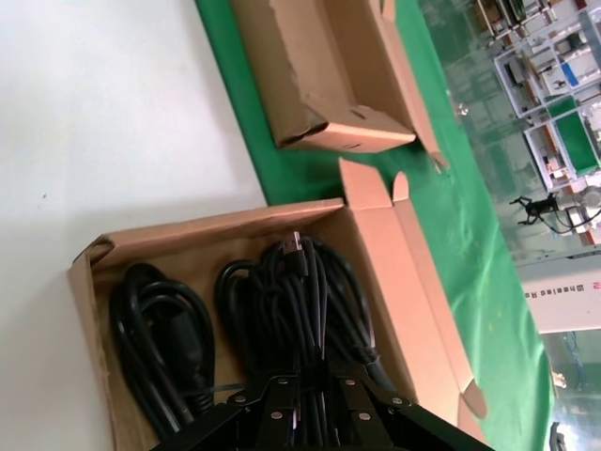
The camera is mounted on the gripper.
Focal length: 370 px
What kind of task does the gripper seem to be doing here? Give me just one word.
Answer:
Packing
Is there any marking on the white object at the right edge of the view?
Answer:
Yes, it has a line of dark printed lettering along its side.
Of the two, the surface at (135, 126) and the surface at (479, 51), which one is farther back?
Answer:
surface at (479, 51)
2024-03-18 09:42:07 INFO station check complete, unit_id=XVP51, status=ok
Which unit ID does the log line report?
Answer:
The log line reports unit ID XVP51.
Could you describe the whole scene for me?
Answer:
A black gripper reaches over an open cardboard box that holds coiled black cables. Another open cardboard box sits nearby on a green surface, next to a white one. In the background there is a shiny floor and a metal frame with various items.
In terms of distance to the camera, which is greater: the box at pixel (216, 230) or the surface at (494, 91)?
Answer:
surface at (494, 91)
